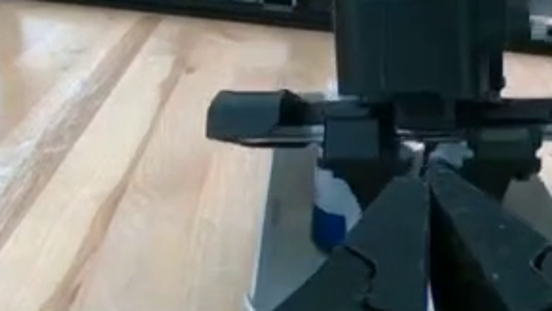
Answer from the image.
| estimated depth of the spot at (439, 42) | 0.190 m |
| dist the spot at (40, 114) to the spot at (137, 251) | 0.180 m |
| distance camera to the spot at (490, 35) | 0.185 m |
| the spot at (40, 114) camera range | 0.484 m |
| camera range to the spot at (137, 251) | 0.358 m |
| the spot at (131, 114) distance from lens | 0.496 m |
